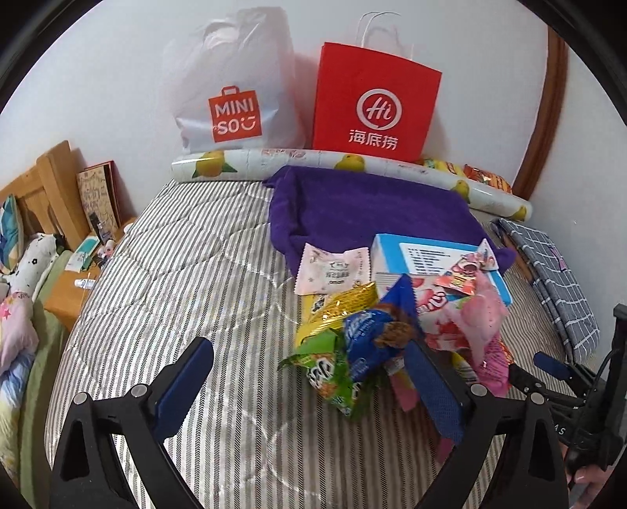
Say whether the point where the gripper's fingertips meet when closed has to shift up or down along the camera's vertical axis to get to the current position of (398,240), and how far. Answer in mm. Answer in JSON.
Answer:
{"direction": "up", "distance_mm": 66}

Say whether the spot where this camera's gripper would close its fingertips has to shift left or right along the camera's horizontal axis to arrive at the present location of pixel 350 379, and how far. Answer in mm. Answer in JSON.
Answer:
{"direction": "right", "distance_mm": 29}

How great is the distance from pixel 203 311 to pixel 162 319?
0.048 metres

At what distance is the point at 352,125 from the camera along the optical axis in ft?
1.264

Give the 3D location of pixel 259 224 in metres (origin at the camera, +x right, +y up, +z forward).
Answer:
(-0.071, 0.067, 0.328)

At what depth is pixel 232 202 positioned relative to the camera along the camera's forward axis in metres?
0.362

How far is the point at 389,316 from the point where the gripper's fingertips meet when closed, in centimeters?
5.4

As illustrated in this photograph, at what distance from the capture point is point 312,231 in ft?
1.040

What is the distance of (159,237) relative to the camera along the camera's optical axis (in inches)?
11.52

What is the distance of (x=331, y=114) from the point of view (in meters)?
0.371

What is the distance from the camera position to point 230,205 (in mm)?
356

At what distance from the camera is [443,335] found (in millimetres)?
147

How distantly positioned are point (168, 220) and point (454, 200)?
1.677ft

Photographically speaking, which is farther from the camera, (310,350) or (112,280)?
(112,280)

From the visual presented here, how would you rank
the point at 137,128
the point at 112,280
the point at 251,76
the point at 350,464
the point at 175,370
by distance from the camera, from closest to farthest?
the point at 175,370 → the point at 350,464 → the point at 112,280 → the point at 251,76 → the point at 137,128

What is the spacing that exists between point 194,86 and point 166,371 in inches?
17.35

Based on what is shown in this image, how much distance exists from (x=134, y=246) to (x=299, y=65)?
0.473m

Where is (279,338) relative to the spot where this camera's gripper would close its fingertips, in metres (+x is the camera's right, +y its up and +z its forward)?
(-0.027, -0.026, 0.084)

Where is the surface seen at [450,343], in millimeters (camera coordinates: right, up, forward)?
(101, -51, 145)

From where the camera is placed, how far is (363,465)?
0.456 ft

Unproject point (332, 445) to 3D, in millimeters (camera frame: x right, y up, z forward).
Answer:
(18, -134, 150)

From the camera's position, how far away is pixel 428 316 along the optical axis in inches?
6.10

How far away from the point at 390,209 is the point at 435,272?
0.685 ft

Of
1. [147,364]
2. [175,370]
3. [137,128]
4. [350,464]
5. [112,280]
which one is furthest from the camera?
[137,128]

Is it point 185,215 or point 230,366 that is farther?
point 185,215

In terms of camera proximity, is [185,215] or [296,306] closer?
[296,306]

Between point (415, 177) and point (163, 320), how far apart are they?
1.523 feet
